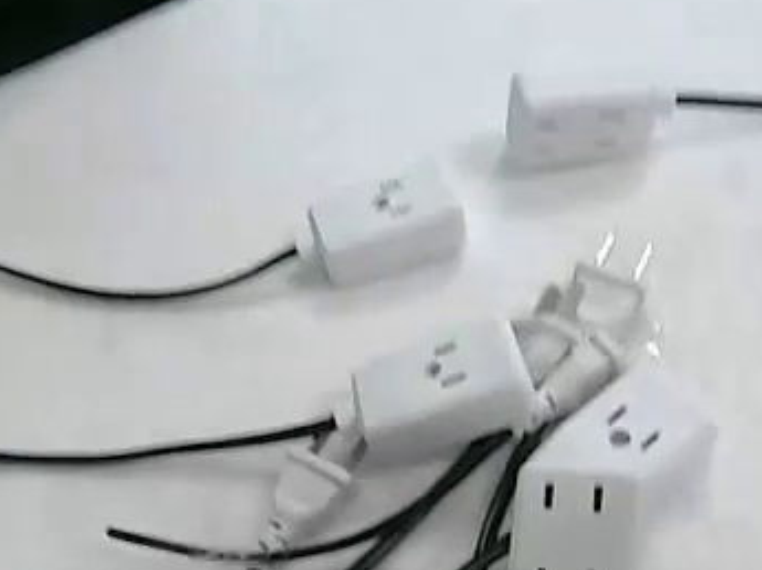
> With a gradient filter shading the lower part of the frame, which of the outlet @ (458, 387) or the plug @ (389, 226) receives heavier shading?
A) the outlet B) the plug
A
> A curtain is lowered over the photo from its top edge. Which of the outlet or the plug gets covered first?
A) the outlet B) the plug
B
